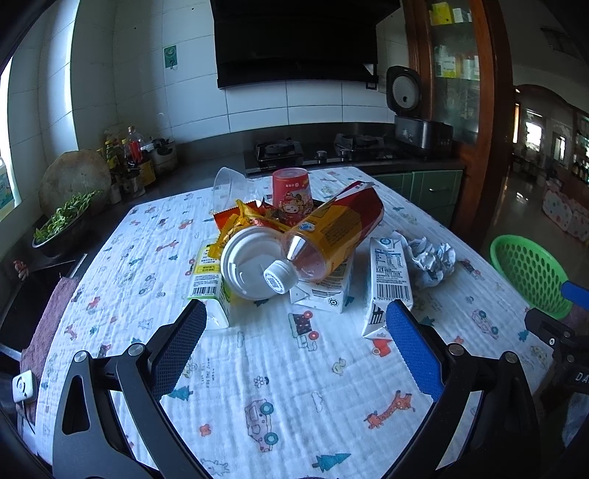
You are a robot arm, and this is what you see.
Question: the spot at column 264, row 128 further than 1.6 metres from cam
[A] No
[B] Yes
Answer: A

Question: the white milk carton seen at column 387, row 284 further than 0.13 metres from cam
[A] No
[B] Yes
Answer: B

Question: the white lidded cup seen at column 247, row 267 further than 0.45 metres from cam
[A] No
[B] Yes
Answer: A

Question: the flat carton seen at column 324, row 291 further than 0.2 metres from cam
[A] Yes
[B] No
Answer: A

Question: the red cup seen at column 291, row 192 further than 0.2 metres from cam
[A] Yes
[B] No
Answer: A

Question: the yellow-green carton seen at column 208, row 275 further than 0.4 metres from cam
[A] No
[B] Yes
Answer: A

